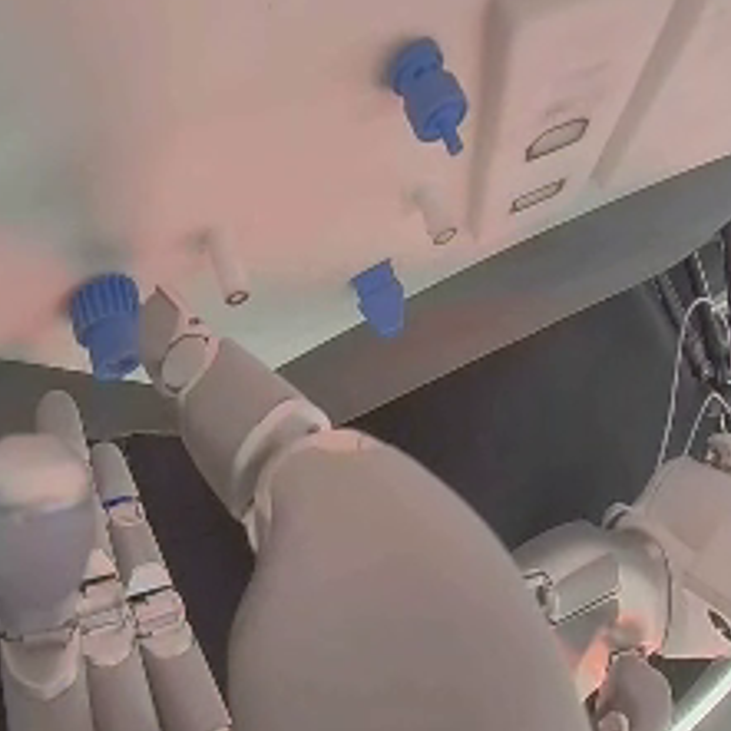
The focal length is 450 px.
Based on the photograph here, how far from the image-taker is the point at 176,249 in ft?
0.41

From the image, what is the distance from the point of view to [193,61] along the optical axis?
3.04 inches

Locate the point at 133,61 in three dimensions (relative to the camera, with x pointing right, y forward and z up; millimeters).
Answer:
(-38, 70, 47)

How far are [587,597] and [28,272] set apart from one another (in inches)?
9.44

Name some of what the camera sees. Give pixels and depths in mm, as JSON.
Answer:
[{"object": "white task board", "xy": [133, 71], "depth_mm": 71}]

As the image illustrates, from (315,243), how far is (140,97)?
0.297 ft

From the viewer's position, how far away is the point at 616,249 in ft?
1.22

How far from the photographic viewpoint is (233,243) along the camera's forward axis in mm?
128

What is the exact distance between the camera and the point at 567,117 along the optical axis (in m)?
0.14

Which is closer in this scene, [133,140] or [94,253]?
[133,140]

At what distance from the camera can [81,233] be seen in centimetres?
9.6

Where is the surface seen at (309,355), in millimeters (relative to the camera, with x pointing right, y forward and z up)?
(-35, 284, 5)

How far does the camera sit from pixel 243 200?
0.400 feet

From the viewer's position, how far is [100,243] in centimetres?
10.4

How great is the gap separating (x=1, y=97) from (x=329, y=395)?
367mm

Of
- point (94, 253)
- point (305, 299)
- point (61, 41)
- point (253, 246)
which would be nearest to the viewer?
point (61, 41)

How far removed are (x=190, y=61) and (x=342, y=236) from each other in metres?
0.10

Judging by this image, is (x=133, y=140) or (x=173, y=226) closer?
(x=133, y=140)
